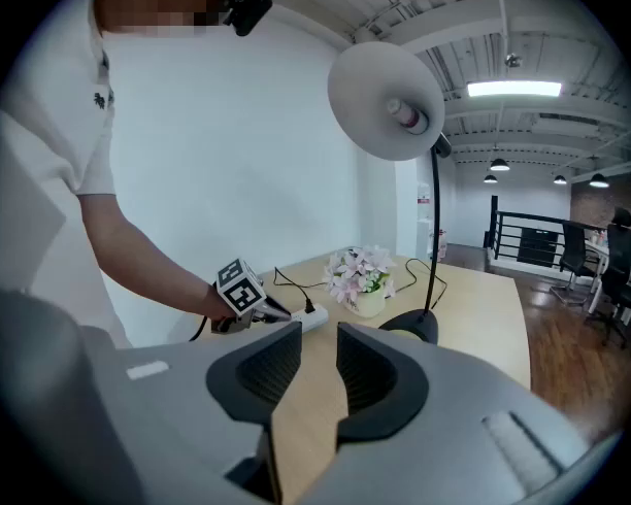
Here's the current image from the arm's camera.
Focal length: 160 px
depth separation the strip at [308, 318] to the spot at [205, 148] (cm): 14
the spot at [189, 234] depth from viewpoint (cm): 57
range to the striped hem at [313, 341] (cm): Not visible
